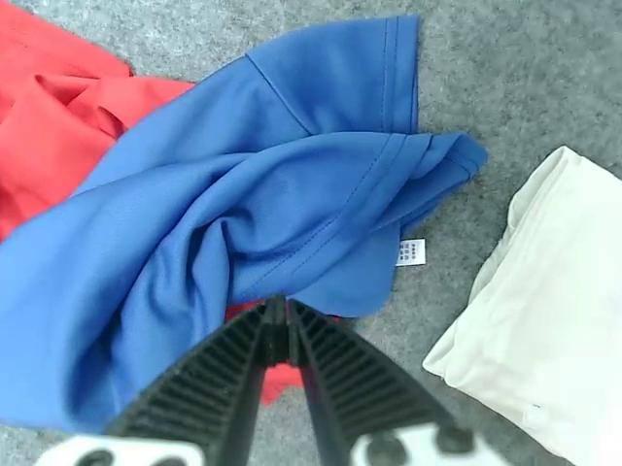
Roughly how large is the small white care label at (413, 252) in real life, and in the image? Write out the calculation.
Real size ≈ 1.3 cm
Edges: (399, 252), (425, 252)
Apparent size = 425 - 399 = 26 px
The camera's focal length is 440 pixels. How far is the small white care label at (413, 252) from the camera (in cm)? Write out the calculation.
Depth = focal length × real size / apparent size = 440 × 1.3 / 26 = 22.0 cm
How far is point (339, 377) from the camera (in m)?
0.10
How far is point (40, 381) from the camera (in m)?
0.18
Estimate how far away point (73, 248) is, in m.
0.18
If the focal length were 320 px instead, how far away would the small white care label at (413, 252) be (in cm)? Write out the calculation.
Depth = focal length × real size / apparent size = 320 × 1.3 / 26 = 16.0 cm
